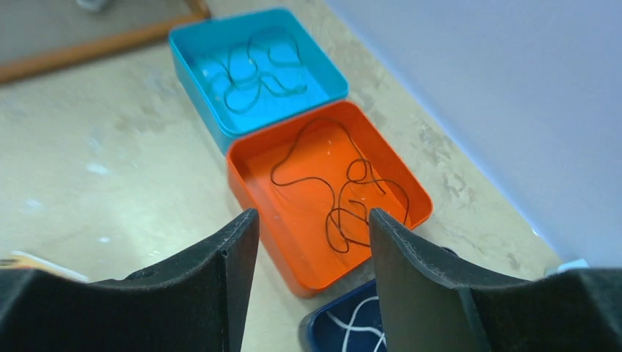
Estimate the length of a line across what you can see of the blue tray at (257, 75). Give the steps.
Actual span ≈ 19.3 cm
Edge pixels: (189, 96), (312, 38)
Span in the image = √((312 − 189)² + (96 − 38)²) = 136 px
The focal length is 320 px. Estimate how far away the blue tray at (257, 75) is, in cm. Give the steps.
Depth = focal length × actual span ÷ span in the image = 320 × 19.3 ÷ 136 = 45.4 cm
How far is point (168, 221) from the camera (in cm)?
35.4
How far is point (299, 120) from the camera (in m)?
0.39
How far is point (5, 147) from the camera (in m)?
0.35
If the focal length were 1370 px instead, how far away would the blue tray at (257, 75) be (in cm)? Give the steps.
Depth = focal length × actual span ÷ span in the image = 1370 × 19.3 ÷ 136 = 194.4 cm
